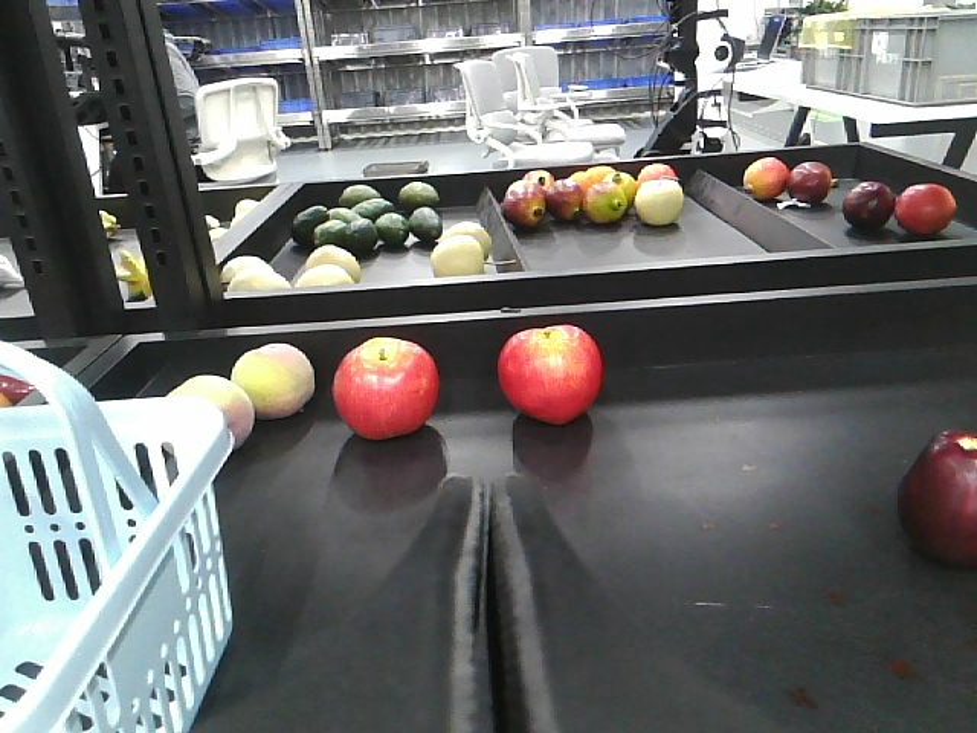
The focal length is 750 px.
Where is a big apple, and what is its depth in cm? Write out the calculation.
Location: (385, 382)
Opposite edges: (333, 388), (438, 388)
Span in pixels = 438 - 333 = 105 px
True span ≈ 9.6 cm
Distance = focal length · true span / span in pixels = 750 · 9.6 / 105 = 68.6 cm
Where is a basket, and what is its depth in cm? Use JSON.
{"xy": [113, 576], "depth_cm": 31.5}
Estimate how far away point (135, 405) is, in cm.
46.0
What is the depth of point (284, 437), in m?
0.727
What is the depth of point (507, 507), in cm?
10.7
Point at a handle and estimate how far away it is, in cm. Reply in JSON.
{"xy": [89, 439], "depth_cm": 30.8}
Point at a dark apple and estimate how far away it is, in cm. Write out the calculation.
Location: (938, 489)
Opposite edges: (937, 434), (937, 559)
Span in pixels = 559 - 434 = 125 px
True span ≈ 8.0 cm
Distance = focal length · true span / span in pixels = 750 · 8.0 / 125 = 48.0 cm
